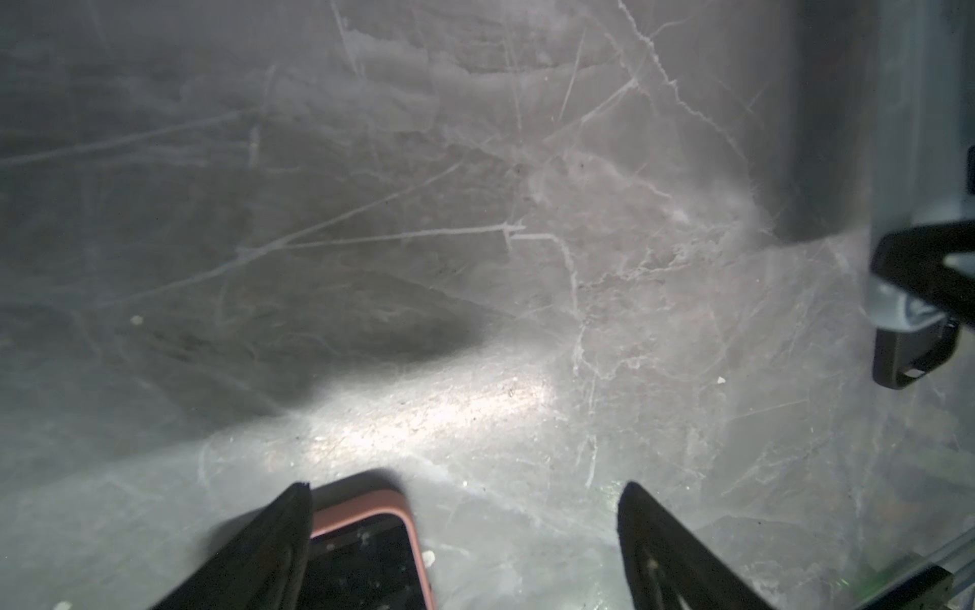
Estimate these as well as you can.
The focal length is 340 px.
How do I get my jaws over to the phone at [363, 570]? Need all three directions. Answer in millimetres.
left 39, down 54, forward 13

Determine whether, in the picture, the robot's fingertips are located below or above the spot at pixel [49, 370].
below

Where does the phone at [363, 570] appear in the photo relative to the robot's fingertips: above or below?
below

